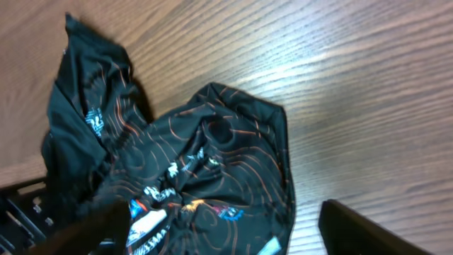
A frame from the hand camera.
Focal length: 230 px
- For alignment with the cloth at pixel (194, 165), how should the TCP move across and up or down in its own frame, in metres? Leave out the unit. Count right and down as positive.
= [-0.039, 0.094]
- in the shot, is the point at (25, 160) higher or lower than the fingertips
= higher
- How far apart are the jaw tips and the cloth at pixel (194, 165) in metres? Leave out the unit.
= 0.200
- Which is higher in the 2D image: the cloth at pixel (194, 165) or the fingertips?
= the cloth at pixel (194, 165)
